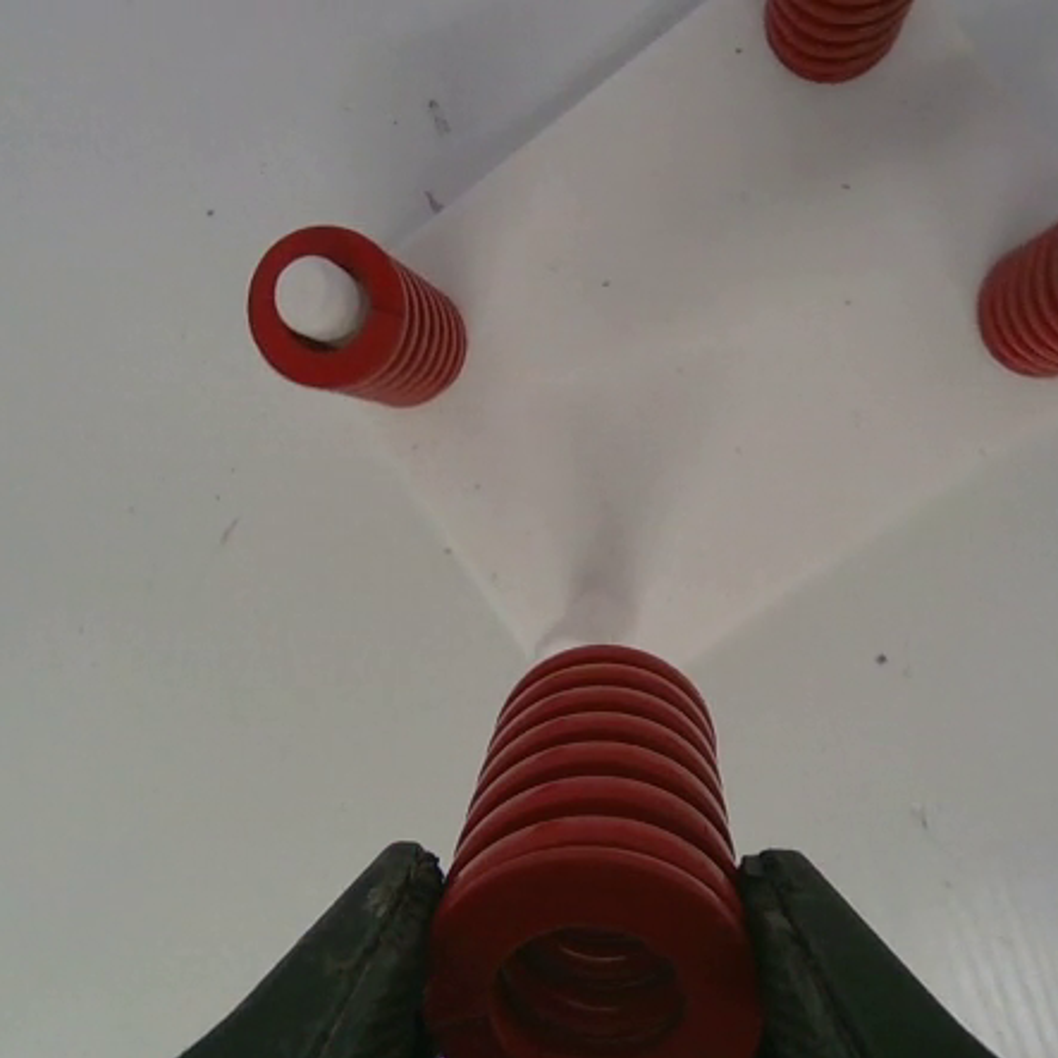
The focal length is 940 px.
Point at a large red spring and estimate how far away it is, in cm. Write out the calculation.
Location: (593, 997)
Endpoints: (434, 922), (733, 871)
Apparent size = √((733 − 434)² + (922 − 871)²) = 303 px
True size ≈ 2.5 cm
Depth = focal length × true size / apparent size = 940 × 2.5 / 303 = 7.8 cm
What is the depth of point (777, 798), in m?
0.24
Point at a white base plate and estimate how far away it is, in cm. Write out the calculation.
Location: (715, 280)
Endpoints: (430, 509), (1016, 118)
Apparent size = √((1016 − 430)² + (509 − 118)²) = 704 px
True size ≈ 16.1 cm
Depth = focal length × true size / apparent size = 940 × 16.1 / 704 = 21.5 cm
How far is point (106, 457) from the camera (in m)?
0.25
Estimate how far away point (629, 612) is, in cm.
22.5
